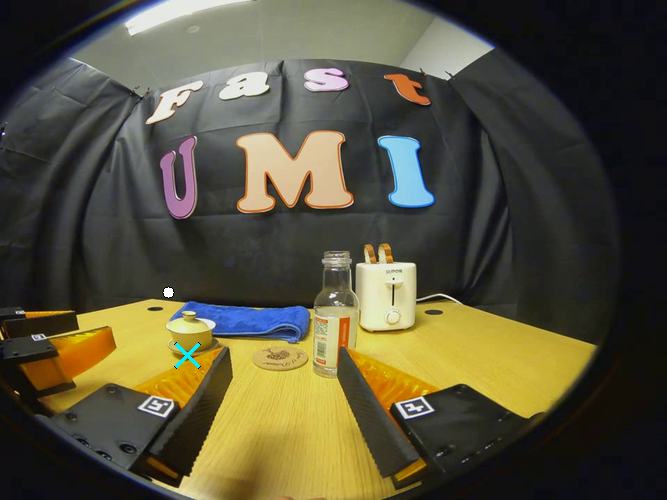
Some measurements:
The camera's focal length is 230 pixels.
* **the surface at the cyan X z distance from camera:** 0.261 metres
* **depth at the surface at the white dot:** 0.624 metres
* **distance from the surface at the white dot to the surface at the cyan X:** 0.513 metres
